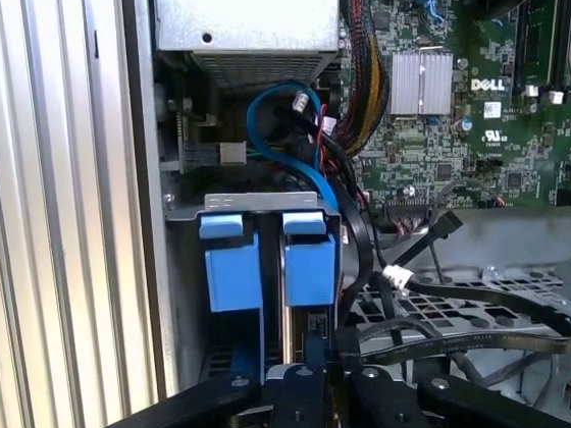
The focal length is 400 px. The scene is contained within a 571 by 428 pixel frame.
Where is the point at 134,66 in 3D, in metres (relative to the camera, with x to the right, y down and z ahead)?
(-0.050, -0.048, 0.134)

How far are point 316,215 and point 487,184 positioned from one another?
0.671 feet

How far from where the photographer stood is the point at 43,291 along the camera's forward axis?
315mm

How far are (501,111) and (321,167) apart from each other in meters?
0.17

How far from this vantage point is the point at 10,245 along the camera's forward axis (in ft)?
1.01

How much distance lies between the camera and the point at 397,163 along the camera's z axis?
29.7 centimetres

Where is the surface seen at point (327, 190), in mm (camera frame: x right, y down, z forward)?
(22, -12, 205)

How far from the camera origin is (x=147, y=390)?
333 millimetres

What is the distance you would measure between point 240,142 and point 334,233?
8.1 centimetres

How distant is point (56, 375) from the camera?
12.84 inches

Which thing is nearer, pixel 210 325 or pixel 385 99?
pixel 385 99

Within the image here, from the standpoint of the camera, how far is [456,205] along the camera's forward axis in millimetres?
307

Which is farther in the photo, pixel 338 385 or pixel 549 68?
pixel 549 68

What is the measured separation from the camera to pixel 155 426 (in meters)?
0.09

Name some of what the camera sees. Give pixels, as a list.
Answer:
- blue disk wire (297, 162)
- thin disk wire (316, 332)

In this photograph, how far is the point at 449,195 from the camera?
0.998ft

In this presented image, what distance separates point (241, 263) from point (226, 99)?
0.12m
